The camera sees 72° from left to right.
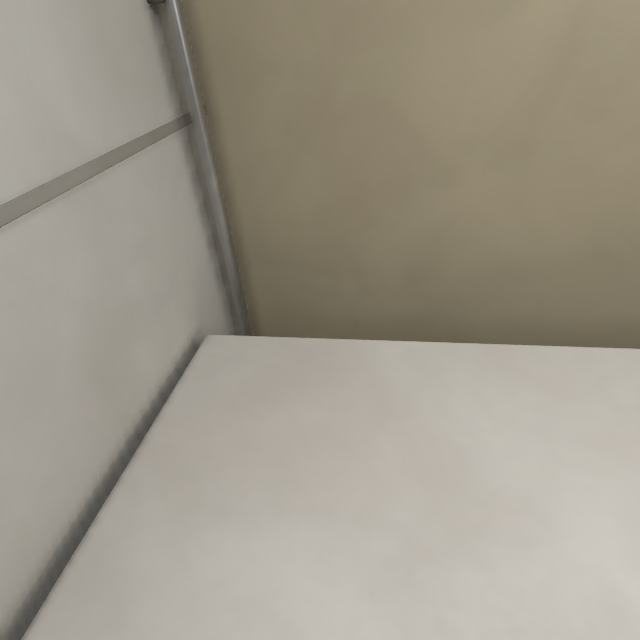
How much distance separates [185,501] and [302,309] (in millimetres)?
843

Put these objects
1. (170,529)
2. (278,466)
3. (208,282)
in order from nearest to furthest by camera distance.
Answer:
1. (170,529)
2. (278,466)
3. (208,282)

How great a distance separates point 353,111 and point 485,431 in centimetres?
82.7

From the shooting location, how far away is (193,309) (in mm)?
1131

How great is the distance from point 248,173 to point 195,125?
0.240m

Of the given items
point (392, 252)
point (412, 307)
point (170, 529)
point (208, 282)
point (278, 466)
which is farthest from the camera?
point (412, 307)

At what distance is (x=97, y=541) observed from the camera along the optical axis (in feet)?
2.311

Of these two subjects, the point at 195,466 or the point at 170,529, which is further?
the point at 195,466

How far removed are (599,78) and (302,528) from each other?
113.8 centimetres

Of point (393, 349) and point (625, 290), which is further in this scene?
point (625, 290)

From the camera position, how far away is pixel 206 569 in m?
0.654

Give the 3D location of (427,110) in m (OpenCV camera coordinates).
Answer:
(0.267, -0.520, 1.083)

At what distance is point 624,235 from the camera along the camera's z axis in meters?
1.181

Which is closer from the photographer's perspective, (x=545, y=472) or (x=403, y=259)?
(x=545, y=472)

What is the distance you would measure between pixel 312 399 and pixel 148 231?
19.51 inches

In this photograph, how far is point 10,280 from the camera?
1.964ft

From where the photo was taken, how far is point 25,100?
61.5 cm

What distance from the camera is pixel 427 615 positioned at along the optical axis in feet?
1.904

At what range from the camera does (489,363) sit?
96.8cm

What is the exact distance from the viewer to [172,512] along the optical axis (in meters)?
0.735

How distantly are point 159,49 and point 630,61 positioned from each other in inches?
40.64

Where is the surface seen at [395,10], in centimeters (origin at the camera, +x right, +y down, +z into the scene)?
(16.9, -69.3, 97.8)

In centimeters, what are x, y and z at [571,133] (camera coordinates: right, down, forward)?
(61.1, -45.3, 106.2)
